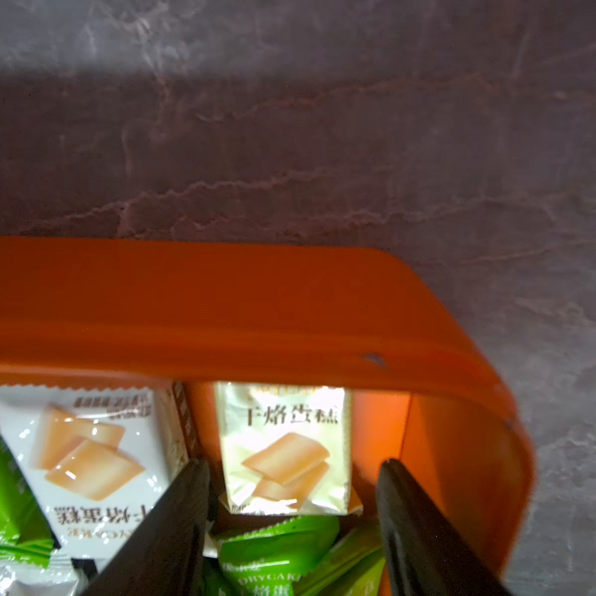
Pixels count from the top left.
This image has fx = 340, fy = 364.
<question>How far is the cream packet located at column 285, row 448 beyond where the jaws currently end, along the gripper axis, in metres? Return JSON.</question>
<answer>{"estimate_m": 0.014}</answer>
